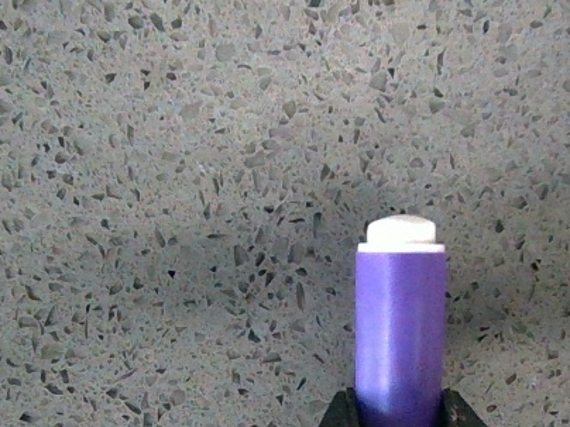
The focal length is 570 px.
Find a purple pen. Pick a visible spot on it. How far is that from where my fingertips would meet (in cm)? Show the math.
Where the fingertips would meet: pixel (389, 413), depth: about 10.2 cm
Purple pen: pixel (402, 267), depth: about 8.9 cm
Ahead = object depth - fingertip depth = 8.9 - 10.2 = -1.3 cm
Right of the fingertips: about 0.1 cm
Down from the fingertips: about -2.6 cm
Distance = sqrt(ahead^2 + right^2 + down^2) = sqrt((-1.3)^2 + 0.1^2 + (-2.6)^2) = 2.9 cm
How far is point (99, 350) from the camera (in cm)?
11.0
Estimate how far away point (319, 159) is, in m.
0.109
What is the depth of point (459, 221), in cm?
11.1
